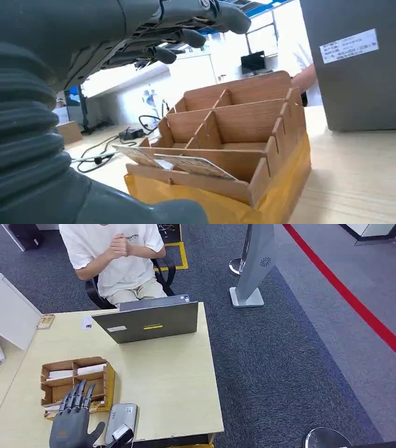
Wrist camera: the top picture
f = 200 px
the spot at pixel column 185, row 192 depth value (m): 0.207
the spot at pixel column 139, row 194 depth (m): 0.280
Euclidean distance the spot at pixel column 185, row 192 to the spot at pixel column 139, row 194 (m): 0.106
